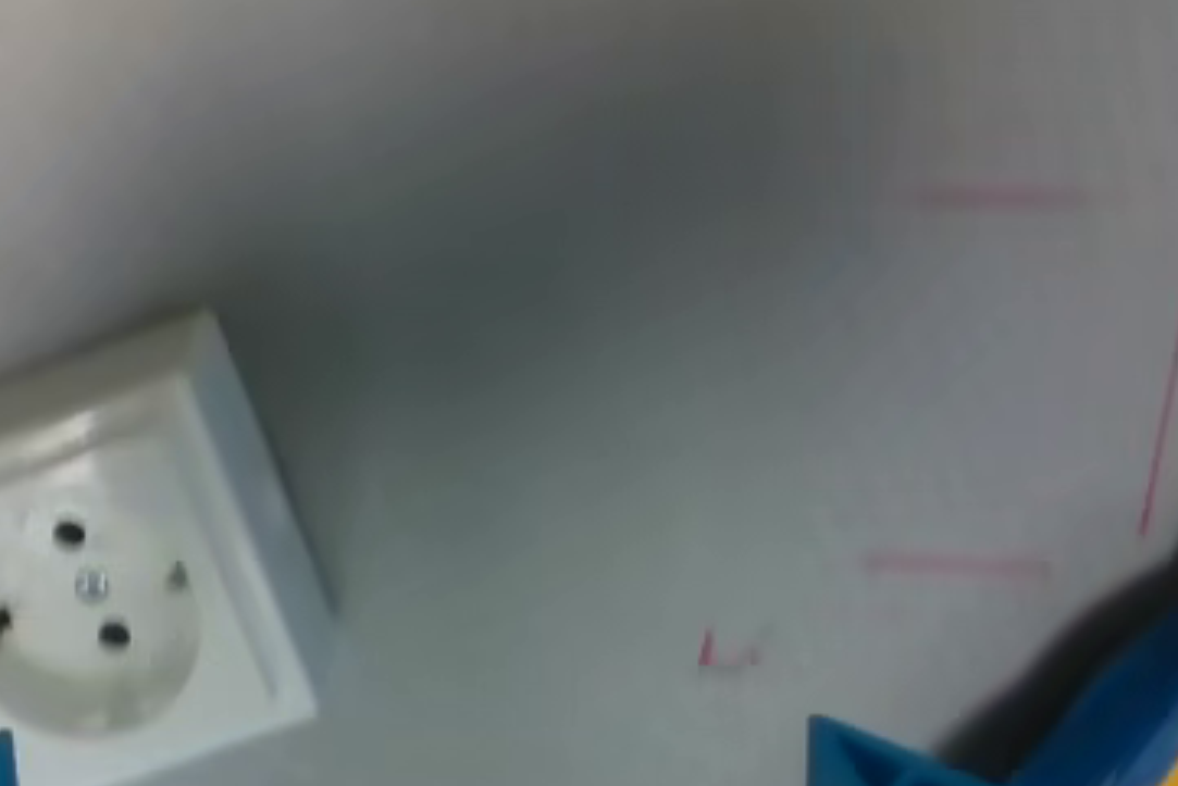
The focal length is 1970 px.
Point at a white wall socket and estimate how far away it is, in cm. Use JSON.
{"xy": [76, 539], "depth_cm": 33.1}
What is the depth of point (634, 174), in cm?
34.2
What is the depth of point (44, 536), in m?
0.328
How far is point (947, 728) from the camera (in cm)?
38.1
